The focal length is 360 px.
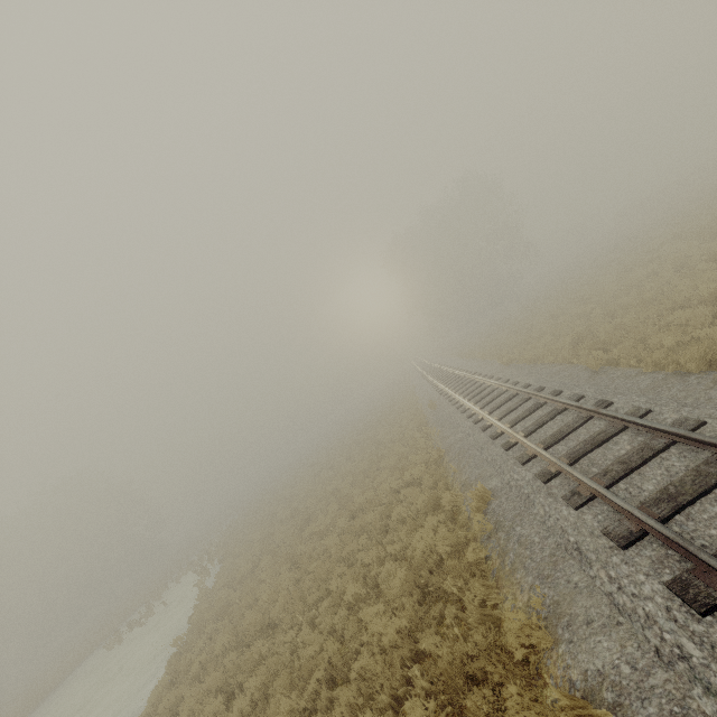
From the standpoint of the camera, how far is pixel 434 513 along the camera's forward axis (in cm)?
1023

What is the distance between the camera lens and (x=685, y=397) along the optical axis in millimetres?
6984

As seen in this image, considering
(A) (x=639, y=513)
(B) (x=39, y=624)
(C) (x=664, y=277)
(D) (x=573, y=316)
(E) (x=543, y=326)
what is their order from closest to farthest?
(A) (x=639, y=513) < (C) (x=664, y=277) < (D) (x=573, y=316) < (E) (x=543, y=326) < (B) (x=39, y=624)

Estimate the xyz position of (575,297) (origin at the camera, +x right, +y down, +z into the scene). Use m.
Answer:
(14.36, -4.04, 23.75)

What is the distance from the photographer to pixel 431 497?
1028 cm

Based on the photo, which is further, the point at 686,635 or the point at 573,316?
the point at 573,316

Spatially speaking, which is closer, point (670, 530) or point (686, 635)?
point (686, 635)

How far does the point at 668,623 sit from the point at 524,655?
175cm

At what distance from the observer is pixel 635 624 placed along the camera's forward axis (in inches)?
158

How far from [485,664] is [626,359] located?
9.38 meters

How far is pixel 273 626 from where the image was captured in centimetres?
1102

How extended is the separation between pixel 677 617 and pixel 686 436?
2.93m

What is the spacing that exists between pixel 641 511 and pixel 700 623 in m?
1.47

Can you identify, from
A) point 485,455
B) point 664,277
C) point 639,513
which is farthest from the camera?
point 664,277

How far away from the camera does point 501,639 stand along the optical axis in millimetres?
5285

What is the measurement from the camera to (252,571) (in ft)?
57.0

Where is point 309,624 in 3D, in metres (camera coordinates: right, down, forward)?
(-1.30, 7.11, 9.59)

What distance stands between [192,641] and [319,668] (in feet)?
31.6

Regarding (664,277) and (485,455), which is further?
(664,277)

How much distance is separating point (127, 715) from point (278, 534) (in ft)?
27.3
